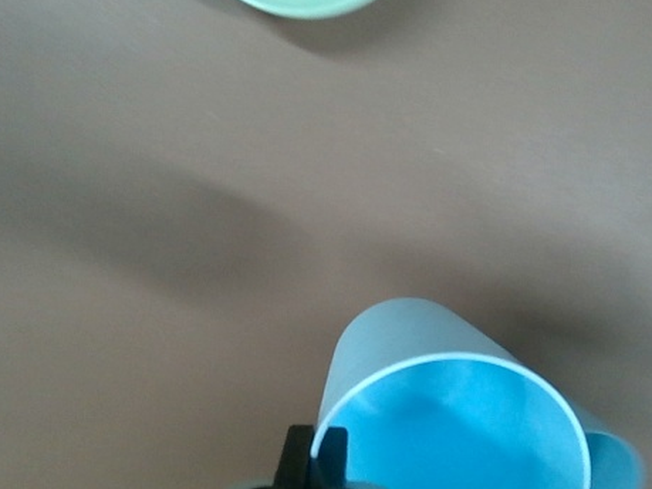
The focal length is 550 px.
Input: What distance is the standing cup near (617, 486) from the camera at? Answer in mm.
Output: 336 mm
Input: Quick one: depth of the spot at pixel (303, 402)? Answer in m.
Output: 0.392 m
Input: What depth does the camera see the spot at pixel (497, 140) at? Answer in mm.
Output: 352 mm
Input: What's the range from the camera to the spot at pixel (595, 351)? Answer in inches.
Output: 15.1 in
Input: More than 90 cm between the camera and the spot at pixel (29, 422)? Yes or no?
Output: no
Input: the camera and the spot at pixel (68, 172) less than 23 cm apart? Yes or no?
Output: no
